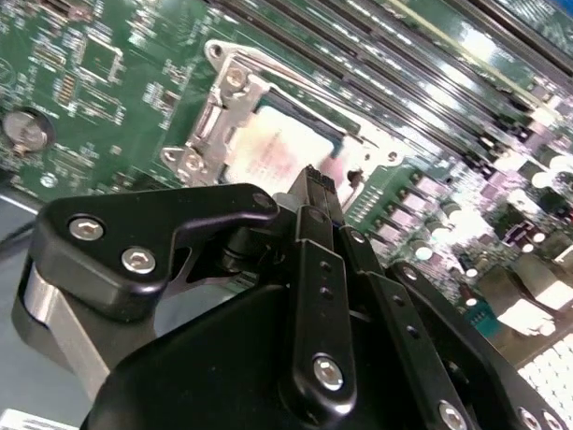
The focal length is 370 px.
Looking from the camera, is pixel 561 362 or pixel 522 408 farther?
pixel 561 362

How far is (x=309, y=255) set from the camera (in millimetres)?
95

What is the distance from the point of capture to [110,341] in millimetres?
67

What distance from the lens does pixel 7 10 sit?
15.6 centimetres

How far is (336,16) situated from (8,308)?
7.15 inches

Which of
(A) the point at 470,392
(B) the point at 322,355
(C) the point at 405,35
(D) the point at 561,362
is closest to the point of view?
(B) the point at 322,355

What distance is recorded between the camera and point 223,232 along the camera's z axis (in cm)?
10.7

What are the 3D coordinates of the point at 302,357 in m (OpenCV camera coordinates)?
(0.003, 0.025, 0.064)

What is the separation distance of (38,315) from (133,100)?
0.408 ft

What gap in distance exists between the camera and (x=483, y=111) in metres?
0.16

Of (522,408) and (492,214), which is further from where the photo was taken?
(492,214)

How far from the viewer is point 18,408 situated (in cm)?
12.8

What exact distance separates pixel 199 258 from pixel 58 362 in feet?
0.14

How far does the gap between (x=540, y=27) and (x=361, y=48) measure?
7.2 cm

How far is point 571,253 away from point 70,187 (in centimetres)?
26.1

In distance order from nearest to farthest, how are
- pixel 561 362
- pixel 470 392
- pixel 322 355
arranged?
pixel 322 355 < pixel 470 392 < pixel 561 362

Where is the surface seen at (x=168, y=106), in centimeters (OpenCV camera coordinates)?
(-5.5, -5.1, 17.2)

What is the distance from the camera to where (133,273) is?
6.9 cm

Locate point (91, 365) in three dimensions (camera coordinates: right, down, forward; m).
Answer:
(-0.035, 0.027, 0.066)

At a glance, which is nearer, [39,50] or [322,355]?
[322,355]

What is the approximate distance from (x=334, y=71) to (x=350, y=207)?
6.9 cm

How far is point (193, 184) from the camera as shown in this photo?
186mm

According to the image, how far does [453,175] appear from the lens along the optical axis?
18.3cm
